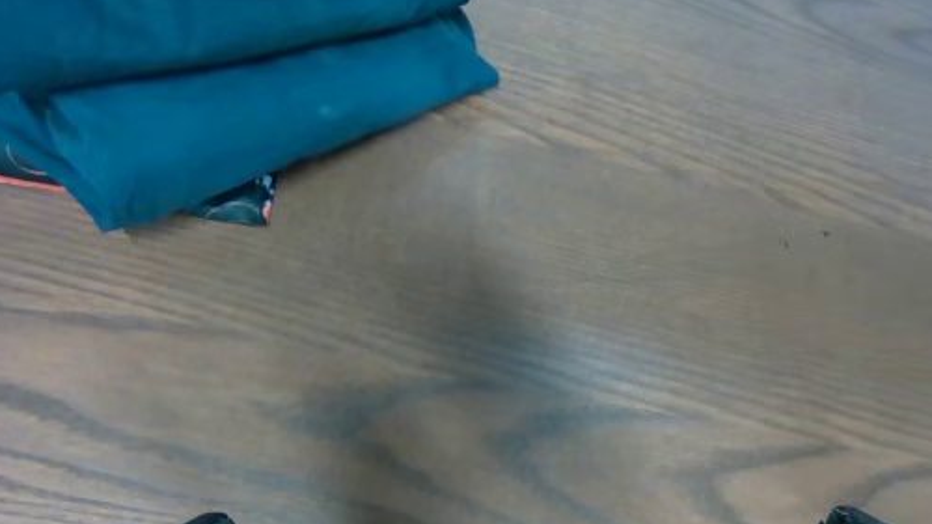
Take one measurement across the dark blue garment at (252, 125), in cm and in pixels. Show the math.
Real size ≈ 27.0 cm
Opposite edges: (37, 165), (497, 80)
Size in the image = sqrt((497 - 37)^2 + (165 - 80)^2) = 468 px
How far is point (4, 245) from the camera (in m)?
0.318
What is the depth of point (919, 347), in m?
0.418
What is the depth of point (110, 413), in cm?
29.5
